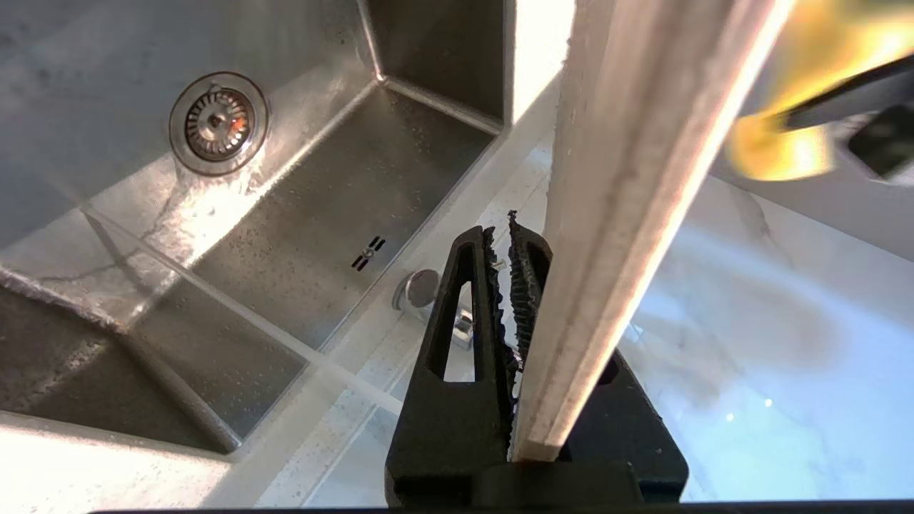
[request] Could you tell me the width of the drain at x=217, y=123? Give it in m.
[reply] around 0.107 metres
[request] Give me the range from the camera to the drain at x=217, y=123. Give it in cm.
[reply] around 49.8 centimetres
